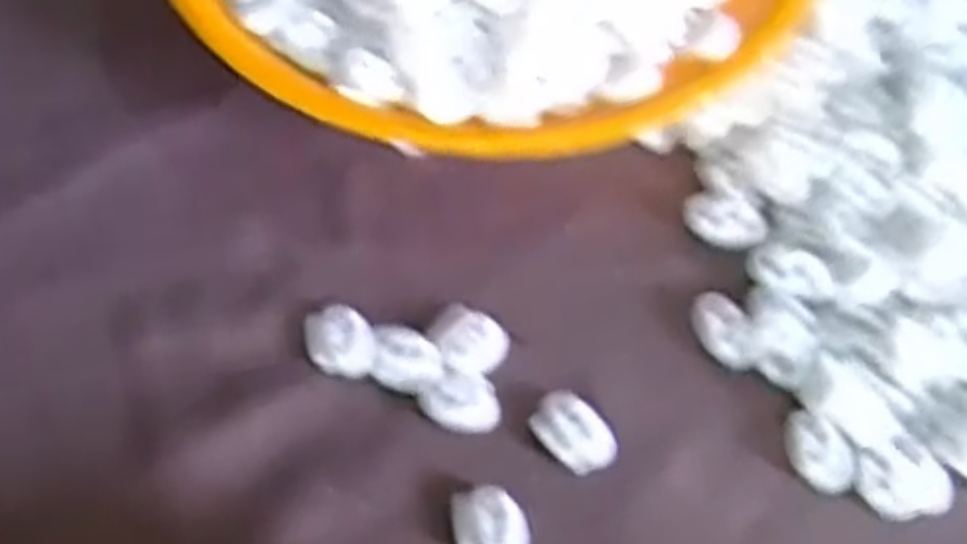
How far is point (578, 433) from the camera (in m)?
0.349
